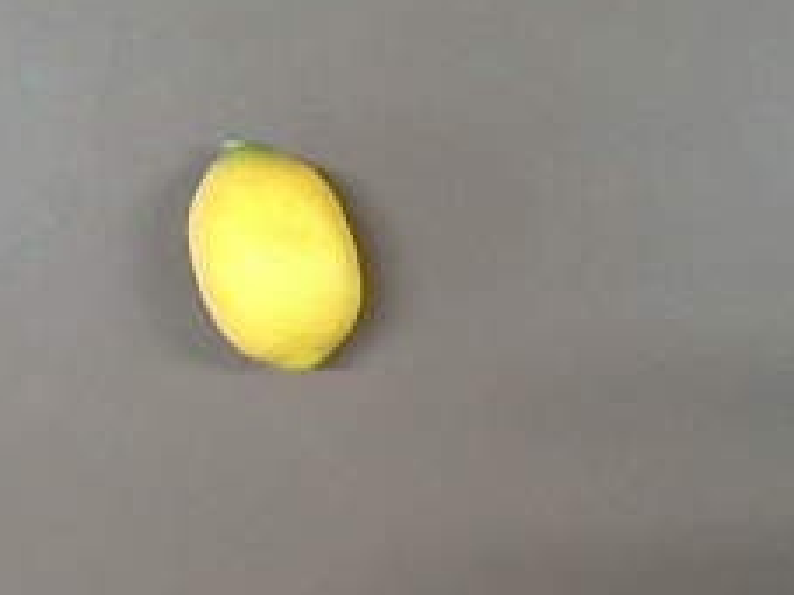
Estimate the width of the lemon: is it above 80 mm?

no

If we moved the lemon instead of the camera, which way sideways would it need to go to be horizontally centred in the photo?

right

